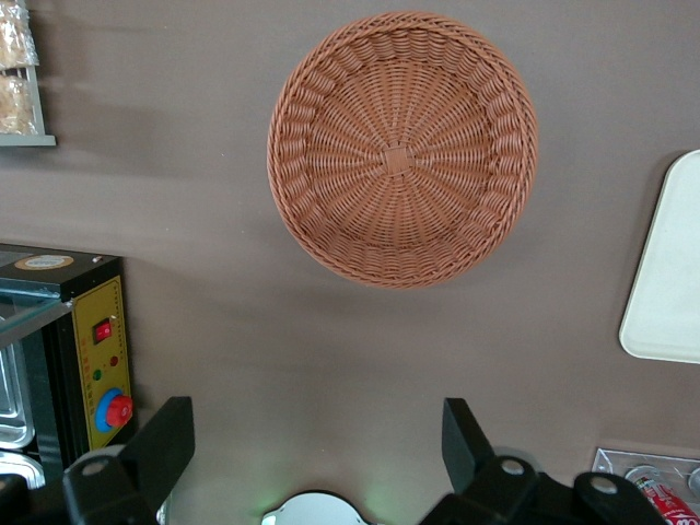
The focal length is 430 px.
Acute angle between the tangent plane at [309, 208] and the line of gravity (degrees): 32
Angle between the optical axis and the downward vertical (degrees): 17
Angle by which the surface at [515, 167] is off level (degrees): 58
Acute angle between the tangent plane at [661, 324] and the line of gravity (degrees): 89
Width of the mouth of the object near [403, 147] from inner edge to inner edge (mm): 273
